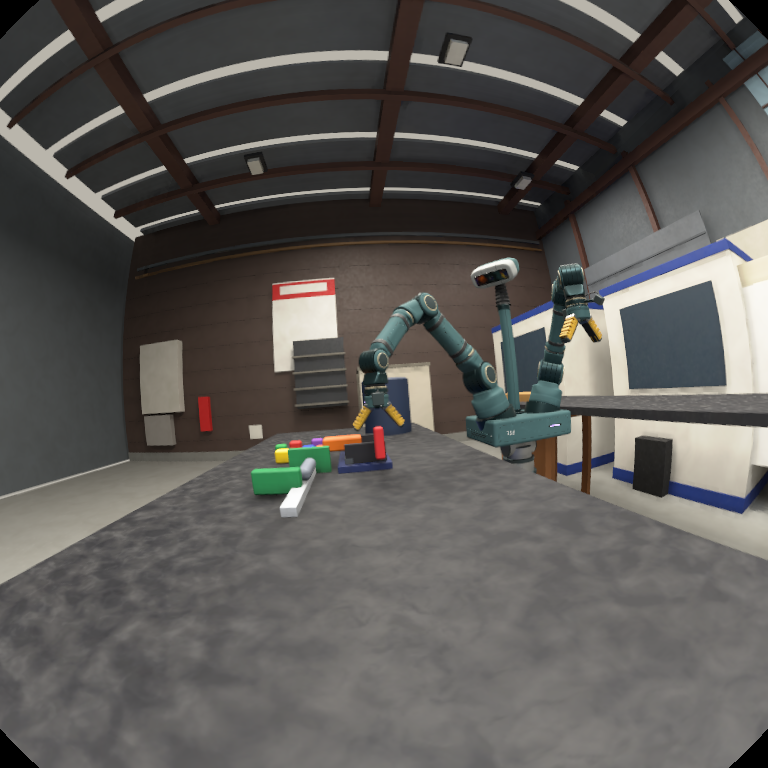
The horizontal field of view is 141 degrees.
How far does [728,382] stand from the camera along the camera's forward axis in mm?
1192

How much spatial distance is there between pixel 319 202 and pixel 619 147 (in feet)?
19.689

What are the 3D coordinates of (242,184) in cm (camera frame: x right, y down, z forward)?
(-267.9, -377.7, 462.4)

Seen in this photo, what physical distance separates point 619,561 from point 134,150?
20.731 feet

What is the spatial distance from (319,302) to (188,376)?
299.2 cm

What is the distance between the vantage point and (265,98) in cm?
259.7

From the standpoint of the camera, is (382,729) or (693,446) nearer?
(382,729)

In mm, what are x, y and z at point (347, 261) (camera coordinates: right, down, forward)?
(-710, -2384, 5710)

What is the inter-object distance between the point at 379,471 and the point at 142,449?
6.724 m

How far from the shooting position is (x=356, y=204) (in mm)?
5773

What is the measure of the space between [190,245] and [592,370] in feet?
24.622

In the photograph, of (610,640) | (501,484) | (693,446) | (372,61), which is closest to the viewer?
(610,640)

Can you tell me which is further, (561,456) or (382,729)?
(561,456)

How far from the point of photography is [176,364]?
5.082 m

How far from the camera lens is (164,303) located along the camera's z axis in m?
5.263

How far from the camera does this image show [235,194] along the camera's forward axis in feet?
15.993

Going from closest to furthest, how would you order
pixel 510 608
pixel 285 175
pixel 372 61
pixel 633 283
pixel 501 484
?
1. pixel 510 608
2. pixel 501 484
3. pixel 633 283
4. pixel 372 61
5. pixel 285 175

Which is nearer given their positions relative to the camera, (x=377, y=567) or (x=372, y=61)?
(x=377, y=567)

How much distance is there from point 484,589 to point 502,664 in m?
0.115

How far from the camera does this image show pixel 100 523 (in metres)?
1.909

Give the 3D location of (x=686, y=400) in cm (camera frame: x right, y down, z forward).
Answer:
(157.3, 8.6, 107.1)

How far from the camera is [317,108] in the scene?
315.9cm

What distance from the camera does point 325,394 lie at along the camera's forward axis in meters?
5.336
